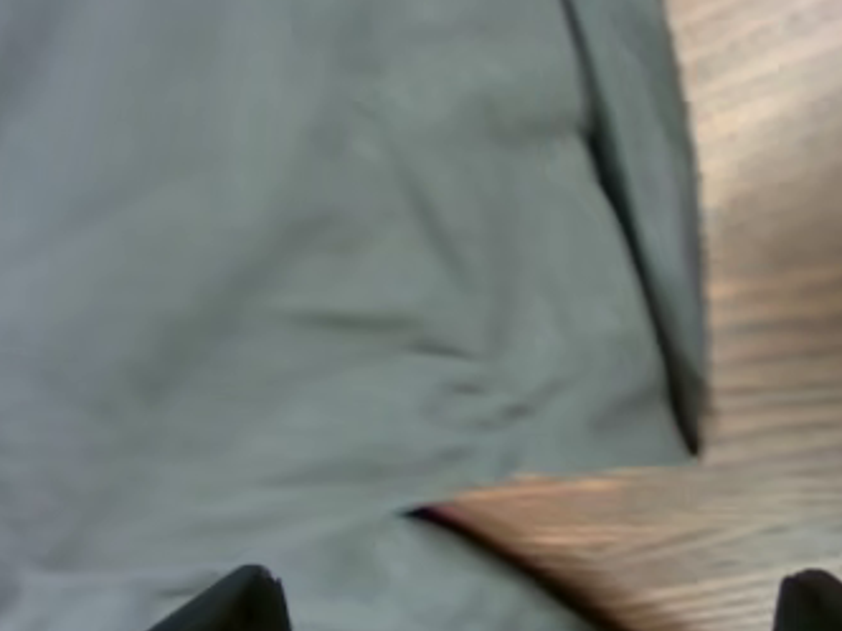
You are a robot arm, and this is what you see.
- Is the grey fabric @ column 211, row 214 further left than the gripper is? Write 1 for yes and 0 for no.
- 1
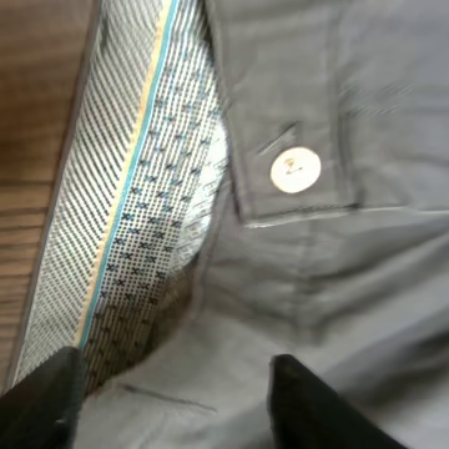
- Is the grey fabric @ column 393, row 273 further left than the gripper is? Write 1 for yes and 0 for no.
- 0
